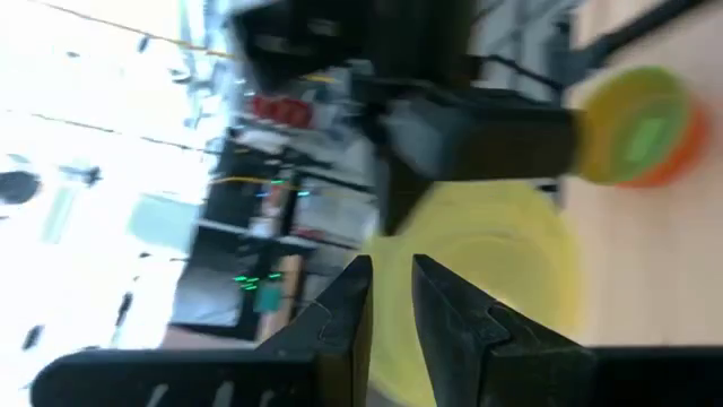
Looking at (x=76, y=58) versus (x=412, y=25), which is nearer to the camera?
(x=412, y=25)

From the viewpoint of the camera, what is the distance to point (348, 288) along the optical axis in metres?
0.08

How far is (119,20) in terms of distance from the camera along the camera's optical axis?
2743 millimetres

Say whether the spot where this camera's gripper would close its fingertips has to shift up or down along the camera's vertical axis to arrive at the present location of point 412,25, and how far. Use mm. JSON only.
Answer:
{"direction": "up", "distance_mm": 95}

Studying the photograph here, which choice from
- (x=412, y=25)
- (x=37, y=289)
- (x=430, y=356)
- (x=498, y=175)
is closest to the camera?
(x=430, y=356)

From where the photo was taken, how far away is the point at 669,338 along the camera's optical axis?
315 mm

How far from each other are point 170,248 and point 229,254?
0.46 meters

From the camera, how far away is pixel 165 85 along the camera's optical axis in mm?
2863

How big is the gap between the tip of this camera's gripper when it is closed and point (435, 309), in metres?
0.03

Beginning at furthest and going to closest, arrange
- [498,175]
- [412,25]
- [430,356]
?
[412,25] → [498,175] → [430,356]

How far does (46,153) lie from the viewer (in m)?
2.67

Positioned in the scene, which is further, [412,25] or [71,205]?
[71,205]

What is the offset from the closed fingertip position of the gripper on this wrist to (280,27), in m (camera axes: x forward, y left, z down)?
(0.038, 0.044, -0.092)

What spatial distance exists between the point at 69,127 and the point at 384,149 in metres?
3.41

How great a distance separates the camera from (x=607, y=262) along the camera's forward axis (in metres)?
0.39

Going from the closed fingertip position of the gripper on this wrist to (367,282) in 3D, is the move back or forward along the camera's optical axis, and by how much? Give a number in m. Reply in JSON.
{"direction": "back", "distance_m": 0.027}

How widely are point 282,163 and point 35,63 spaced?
1.96 m

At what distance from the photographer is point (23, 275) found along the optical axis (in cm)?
260.2

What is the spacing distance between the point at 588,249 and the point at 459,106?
38.5cm

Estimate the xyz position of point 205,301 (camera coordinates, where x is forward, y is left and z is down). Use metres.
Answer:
(2.843, 1.245, 0.735)

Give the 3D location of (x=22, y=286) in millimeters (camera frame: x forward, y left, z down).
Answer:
(2600, 2460, 570)

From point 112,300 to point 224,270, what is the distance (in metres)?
0.85

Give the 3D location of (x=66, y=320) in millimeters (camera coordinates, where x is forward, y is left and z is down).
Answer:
(2674, 2207, 838)

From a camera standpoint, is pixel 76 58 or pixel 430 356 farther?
pixel 76 58

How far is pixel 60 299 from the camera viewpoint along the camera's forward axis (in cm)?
266.6

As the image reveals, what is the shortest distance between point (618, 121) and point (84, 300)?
340.5cm

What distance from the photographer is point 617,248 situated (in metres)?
0.38
